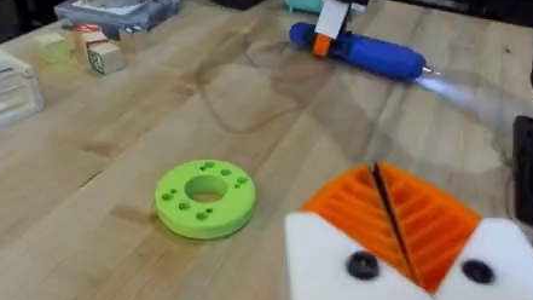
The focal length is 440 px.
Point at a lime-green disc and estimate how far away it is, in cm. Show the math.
Location: (204, 191)
Opposite edges: (155, 199), (255, 199)
Size in pixels = 255 − 155 = 100 px
True size ≈ 8.7 cm
Distance from the camera = focal length × true size ÷ size in pixels = 440 × 8.7 ÷ 100 = 38.3 cm
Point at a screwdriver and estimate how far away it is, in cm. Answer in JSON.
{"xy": [382, 57], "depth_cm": 62.4}
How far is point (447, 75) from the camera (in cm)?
65.3
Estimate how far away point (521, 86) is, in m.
0.643
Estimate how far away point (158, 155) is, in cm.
45.6
